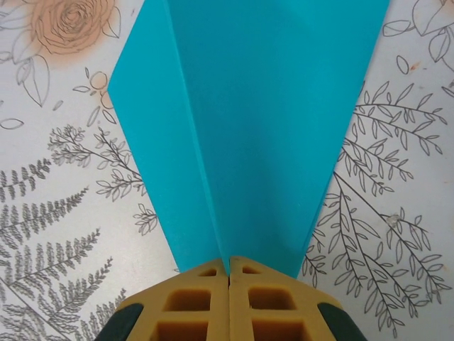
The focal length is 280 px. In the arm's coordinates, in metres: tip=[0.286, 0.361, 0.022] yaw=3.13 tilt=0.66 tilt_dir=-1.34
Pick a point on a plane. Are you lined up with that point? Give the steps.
Plane: at (262, 121)
Going straight down, the gripper lands at: (232, 268)
Error right in the image ~ 0.012 m
Error up in the image ~ 0.052 m
Image right, in the arm's axes = (cos(yaw), sin(yaw)) = (cos(3.13), sin(3.13)) = (-1.000, 0.012)
Image up, in the arm's axes = (-sin(yaw), cos(yaw)) = (-0.012, -1.000)
Move = error right * image right + error up * image up = 0.012 * (-1.000, 0.012) + 0.052 * (-0.012, -1.000) = (-0.013, -0.052) m
New position = tip + move = (0.286, 0.361) + (-0.013, -0.052) = (0.273, 0.309) m
Length of the move = sqrt((-0.013)**2 + (-0.052)**2) = 0.054 m
Lined up (within 0.02 m)? 0.054 >= 0.02, so no
